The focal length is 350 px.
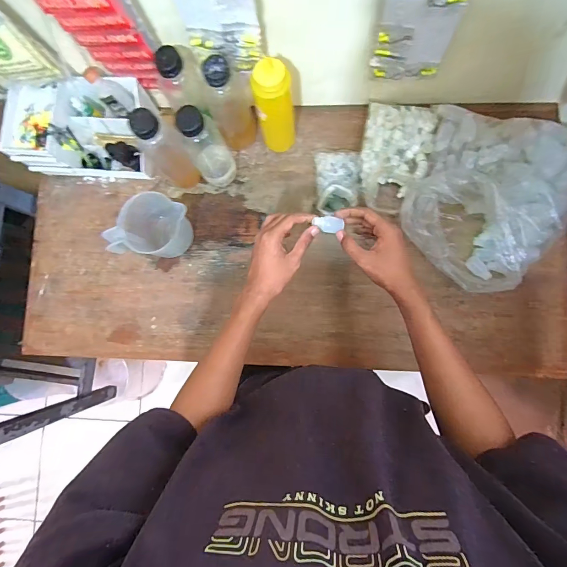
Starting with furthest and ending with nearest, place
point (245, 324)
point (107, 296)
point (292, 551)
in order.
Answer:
point (107, 296) → point (245, 324) → point (292, 551)

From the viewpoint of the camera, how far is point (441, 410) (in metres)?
0.405

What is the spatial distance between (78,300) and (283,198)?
17.22 inches

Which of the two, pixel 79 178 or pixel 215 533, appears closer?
pixel 215 533

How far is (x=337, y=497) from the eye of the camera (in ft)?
0.817

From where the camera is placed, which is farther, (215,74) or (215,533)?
(215,74)

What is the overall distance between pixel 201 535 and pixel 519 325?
1.987 feet

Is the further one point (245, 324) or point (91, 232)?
point (91, 232)

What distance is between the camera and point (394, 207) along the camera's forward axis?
644 mm

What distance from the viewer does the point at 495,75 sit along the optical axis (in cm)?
61.6

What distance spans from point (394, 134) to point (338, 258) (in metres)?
0.238

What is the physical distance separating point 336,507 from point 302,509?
0.027 metres

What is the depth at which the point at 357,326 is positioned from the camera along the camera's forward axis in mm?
631

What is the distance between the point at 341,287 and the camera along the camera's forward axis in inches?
24.96

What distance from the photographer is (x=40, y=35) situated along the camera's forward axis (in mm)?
508

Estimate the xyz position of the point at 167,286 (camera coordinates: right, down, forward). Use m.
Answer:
(-0.217, 0.006, 0.658)

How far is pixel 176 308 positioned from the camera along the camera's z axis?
654 millimetres

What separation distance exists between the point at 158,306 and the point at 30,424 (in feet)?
1.607

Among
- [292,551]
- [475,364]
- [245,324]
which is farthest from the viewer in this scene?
[475,364]

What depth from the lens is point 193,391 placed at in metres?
0.419

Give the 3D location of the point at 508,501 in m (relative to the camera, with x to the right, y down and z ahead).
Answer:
(0.169, 0.164, 0.263)

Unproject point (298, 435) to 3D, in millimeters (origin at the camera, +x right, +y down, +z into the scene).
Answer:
(14, 138, 319)

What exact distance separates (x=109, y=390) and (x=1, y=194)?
699 millimetres
